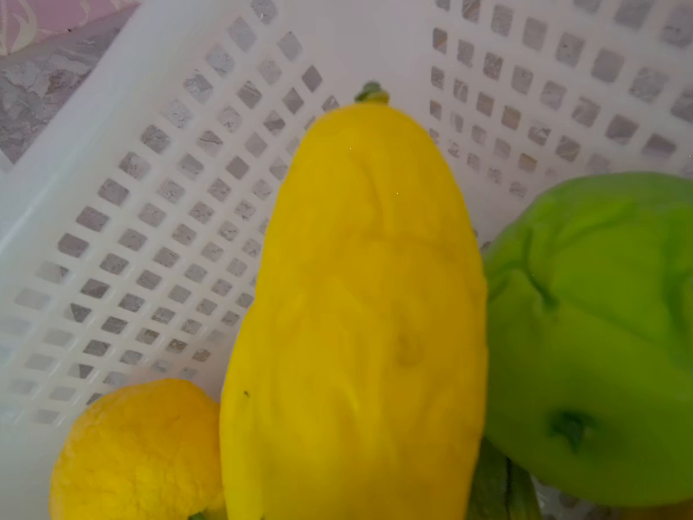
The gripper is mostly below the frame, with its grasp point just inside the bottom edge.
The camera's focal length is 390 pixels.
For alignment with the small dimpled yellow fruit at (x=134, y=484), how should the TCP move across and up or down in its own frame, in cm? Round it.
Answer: 7 centimeters to the left; 2 centimeters down
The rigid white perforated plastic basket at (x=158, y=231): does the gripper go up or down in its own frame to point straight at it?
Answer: Up
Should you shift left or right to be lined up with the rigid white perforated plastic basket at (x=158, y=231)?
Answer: Left
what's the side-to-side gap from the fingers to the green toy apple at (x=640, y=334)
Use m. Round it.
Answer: 0.06 meters to the right
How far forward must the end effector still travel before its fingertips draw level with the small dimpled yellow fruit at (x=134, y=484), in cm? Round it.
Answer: 2 centimeters
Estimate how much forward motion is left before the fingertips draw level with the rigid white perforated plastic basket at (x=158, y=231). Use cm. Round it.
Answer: 7 centimeters
